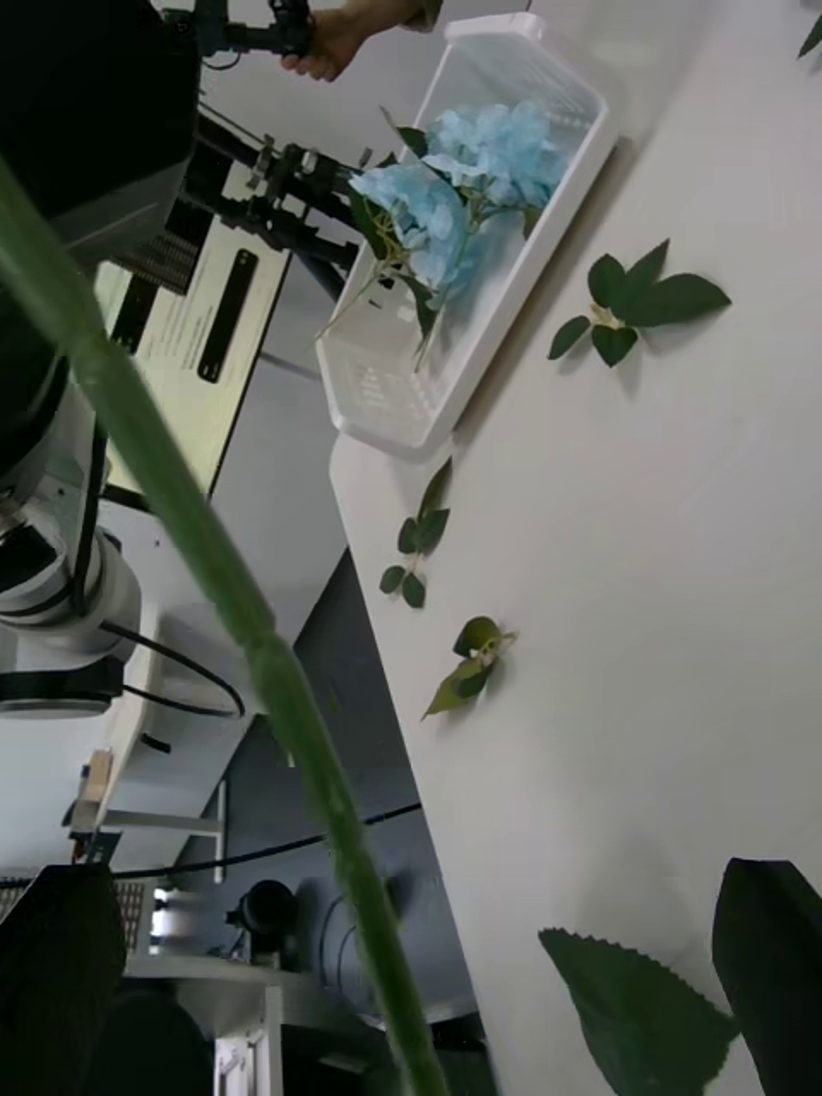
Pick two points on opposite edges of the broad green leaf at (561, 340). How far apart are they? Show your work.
True size ≈ 4.1 cm
Endpoints: (548, 354), (586, 317)
Apparent size = √((586 - 548)² + (354 - 317)²) = 53 px
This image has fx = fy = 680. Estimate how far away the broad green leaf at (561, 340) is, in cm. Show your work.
Distance = focal length × true size / apparent size = 680 × 4.1 / 53 = 52.6 cm
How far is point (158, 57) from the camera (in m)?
0.10
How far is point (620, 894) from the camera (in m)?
0.36
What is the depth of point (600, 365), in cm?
50.5
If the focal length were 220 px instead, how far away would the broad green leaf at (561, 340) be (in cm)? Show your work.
Distance = focal length × true size / apparent size = 220 × 4.1 / 53 = 17.0 cm
